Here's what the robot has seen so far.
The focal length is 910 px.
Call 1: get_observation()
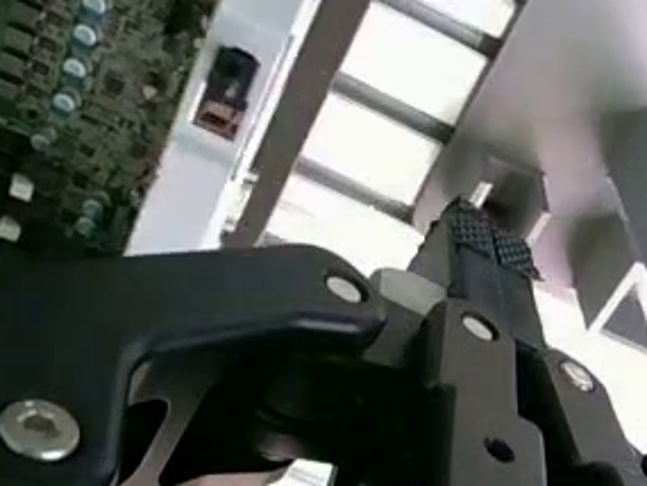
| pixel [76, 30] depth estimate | 343 mm. |
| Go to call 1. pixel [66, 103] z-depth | 356 mm. |
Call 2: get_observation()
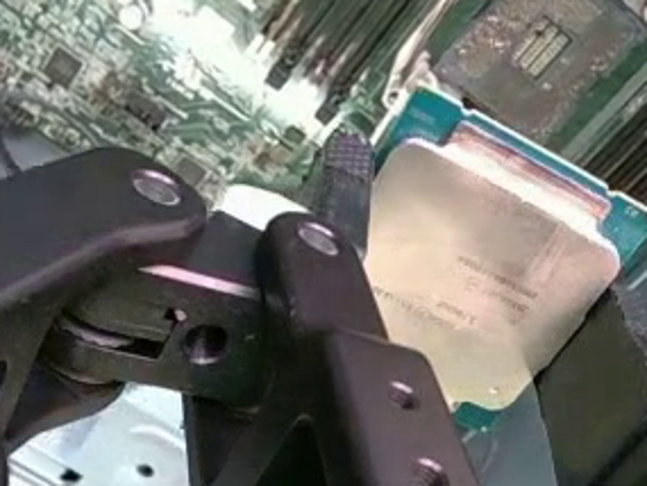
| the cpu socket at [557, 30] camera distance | 317 mm. |
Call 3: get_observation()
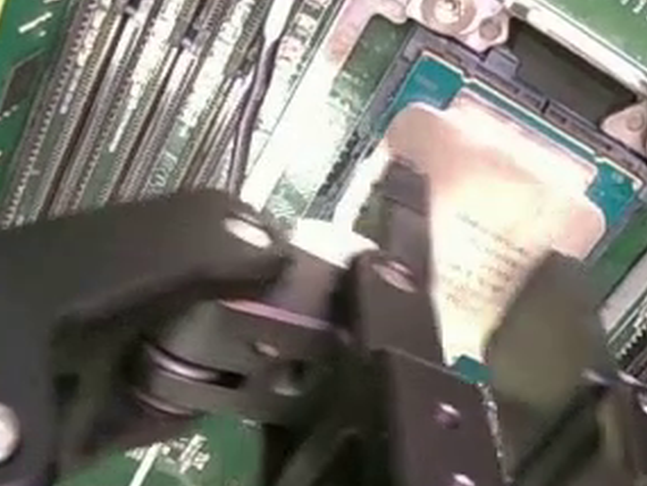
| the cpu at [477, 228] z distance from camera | 160 mm. |
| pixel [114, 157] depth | 168 mm. |
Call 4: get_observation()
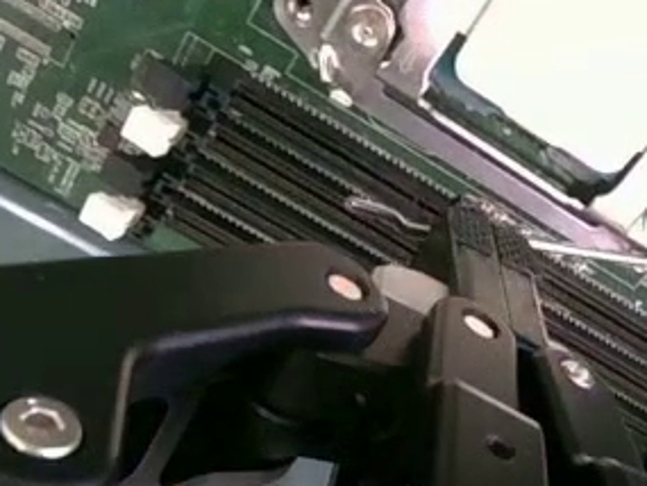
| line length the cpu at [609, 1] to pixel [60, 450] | 124 mm. |
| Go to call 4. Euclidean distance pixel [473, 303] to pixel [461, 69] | 59 mm. |
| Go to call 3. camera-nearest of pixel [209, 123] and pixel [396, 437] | Pixel [396, 437]. |
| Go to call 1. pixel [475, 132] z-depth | 367 mm. |
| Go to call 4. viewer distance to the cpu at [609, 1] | 155 mm. |
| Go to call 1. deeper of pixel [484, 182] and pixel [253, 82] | Pixel [484, 182]. |
